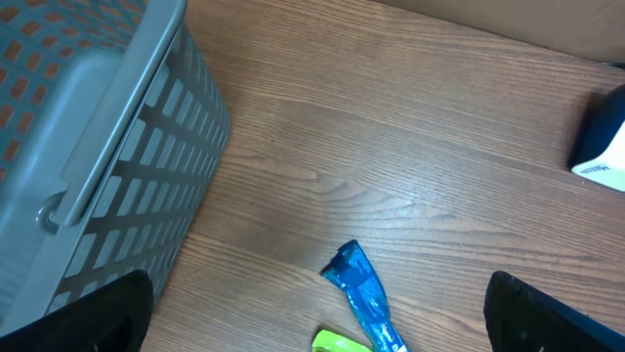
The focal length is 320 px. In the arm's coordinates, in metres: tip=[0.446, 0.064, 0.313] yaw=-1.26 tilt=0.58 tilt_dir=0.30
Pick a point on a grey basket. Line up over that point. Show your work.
Grey basket: pixel (115, 118)
Where the gripper would land: (312, 232)
Gap right in the picture ≈ -0.095 m
Gap up in the picture ≈ 0.067 m
Picture right, in the arm's axes = (cos(yaw), sin(yaw)) = (cos(-1.26), sin(-1.26)) = (0.306, -0.952)
Picture up, in the arm's axes = (-sin(yaw), cos(yaw)) = (0.952, 0.306)
Move = gap right * picture right + gap up * picture up = -0.095 * (0.306, -0.952) + 0.067 * (0.952, 0.306) = (0.035, 0.111) m
New position = tip + move = (0.446, 0.064) + (0.035, 0.111) = (0.481, 0.175) m
Distance to move = sqrt(0.035^2 + 0.111^2) = 0.116 m
Lined up to begin with (within 0.02 m)? 0.116 >= 0.02, so no
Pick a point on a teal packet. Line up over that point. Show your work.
Teal packet: pixel (348, 272)
Where the gripper would land: (312, 232)
Gap right in the picture ≈ 0.043 m
Gap up in the picture ≈ -0.045 m
Picture right, in the arm's axes = (cos(yaw), sin(yaw)) = (cos(-1.26), sin(-1.26)) = (0.306, -0.952)
Picture up, in the arm's axes = (-sin(yaw), cos(yaw)) = (0.952, 0.306)
Move = gap right * picture right + gap up * picture up = 0.043 * (0.306, -0.952) + (-0.045) * (0.952, 0.306) = (-0.030, -0.055) m
New position = tip + move = (0.446, 0.064) + (-0.030, -0.055) = (0.416, 0.009) m
Distance to move = sqrt((-0.030)^2 + (-0.055)^2) = 0.063 m
Lined up to begin with (within 0.02 m)? 0.063 >= 0.02, so no
